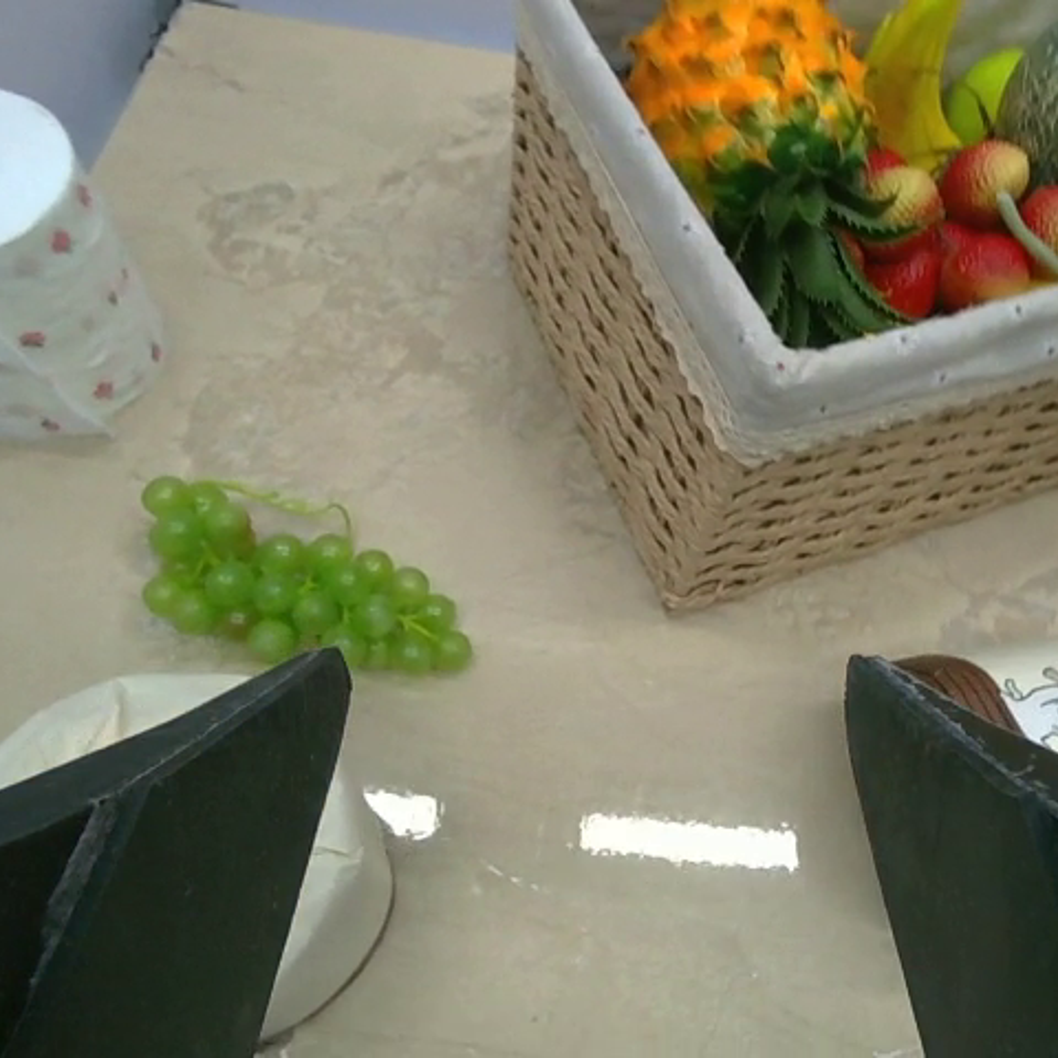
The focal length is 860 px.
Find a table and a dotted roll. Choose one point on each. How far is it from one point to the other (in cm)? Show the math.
Table: at (594, 860), depth ≈ 35.9 cm
Dotted roll: at (20, 265), depth ≈ 33.8 cm
Gap across the image ≈ 33.3 cm
Depth gap = 35.9 − 33.8 = 2.1 cm
Straight-line distance = √(gap across the image² + depth gap²) = √(33.3² + 2.1²) = 33.4 cm
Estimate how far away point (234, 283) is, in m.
0.475
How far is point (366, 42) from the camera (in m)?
0.587
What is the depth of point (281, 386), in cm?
44.7
